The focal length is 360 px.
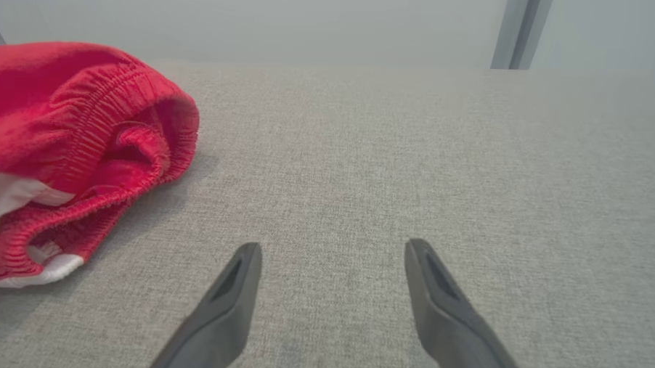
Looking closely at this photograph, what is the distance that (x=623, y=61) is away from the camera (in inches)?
22.79

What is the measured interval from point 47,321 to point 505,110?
293mm

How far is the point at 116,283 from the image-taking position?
153 millimetres

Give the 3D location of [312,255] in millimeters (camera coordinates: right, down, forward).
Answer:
(-7, 33, 162)

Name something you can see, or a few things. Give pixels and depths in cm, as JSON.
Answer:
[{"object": "waistband", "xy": [125, 110], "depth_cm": 16.0}]

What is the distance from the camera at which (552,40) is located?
0.573 metres

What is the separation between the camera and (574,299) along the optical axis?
0.144 metres

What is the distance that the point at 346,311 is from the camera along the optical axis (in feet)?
0.464

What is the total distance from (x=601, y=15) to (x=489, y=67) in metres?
0.170

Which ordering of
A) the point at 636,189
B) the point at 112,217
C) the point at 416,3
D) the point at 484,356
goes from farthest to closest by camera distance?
1. the point at 416,3
2. the point at 636,189
3. the point at 112,217
4. the point at 484,356

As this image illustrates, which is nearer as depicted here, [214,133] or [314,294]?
[314,294]

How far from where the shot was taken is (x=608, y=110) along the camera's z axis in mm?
266

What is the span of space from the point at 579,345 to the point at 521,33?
575mm

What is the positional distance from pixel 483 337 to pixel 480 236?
0.108 meters

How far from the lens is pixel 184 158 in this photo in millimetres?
195

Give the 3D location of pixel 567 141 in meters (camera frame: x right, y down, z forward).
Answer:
(0.157, -0.028, 0.233)

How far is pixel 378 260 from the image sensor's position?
15.9cm

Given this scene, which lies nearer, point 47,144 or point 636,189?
point 47,144
